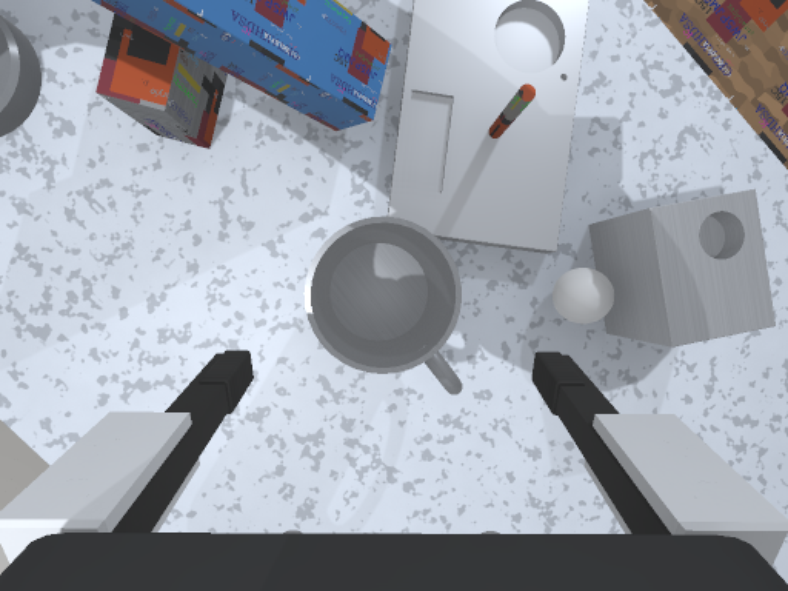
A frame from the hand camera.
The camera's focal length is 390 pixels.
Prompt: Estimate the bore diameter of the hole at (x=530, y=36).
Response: Roughly 51 millimetres

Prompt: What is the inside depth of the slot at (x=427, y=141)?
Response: Roughly 4 millimetres

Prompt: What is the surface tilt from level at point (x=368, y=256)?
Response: Roughly 0 deg

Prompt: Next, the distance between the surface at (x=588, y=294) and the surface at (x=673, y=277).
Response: Roughly 47 millimetres

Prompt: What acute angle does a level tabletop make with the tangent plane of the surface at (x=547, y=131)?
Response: Roughly 0 deg

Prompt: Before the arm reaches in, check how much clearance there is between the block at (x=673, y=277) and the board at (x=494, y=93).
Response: Roughly 30 millimetres

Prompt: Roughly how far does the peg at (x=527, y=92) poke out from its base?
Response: Roughly 56 millimetres

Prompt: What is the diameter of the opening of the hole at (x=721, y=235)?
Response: Roughly 29 millimetres

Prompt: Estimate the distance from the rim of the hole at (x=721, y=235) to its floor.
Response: Roughly 13 millimetres

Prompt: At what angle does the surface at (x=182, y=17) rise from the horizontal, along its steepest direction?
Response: Roughly 90 deg

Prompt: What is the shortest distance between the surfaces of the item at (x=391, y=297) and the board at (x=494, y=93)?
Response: Roughly 6 millimetres

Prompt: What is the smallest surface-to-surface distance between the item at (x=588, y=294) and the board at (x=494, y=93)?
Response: Roughly 16 millimetres

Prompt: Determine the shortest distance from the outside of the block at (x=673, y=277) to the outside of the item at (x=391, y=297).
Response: Roughly 127 millimetres

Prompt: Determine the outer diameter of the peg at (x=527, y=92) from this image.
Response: Roughly 10 millimetres

